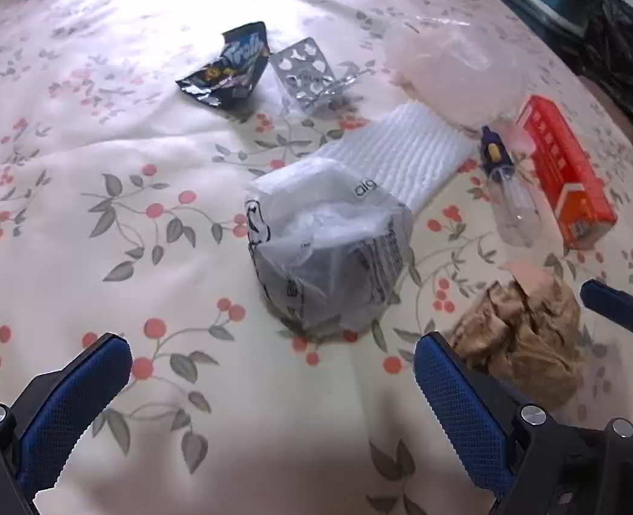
Between the crumpled grey plastic bag near (327, 242) and the floral bedspread near (24, 182), the nearer to the camera turns out to be the crumpled grey plastic bag.
The 3D distance between the crumpled grey plastic bag near (327, 242) and the dark snack wrapper near (230, 67) comes to 22.3 centimeters.
The distance from the floral bedspread near (24, 182) to point (83, 14) is 33.2 centimeters.
Of point (484, 178) and point (455, 417), the one farther from the camera is point (484, 178).
Between the dark snack wrapper near (230, 67) and point (396, 412), the greater distance from the camera belongs to the dark snack wrapper near (230, 67).
As the crow flies, point (484, 178) to point (206, 277) is 22.2 centimeters.
From the viewpoint of this photo, point (83, 14) is 35.4 centimeters away.
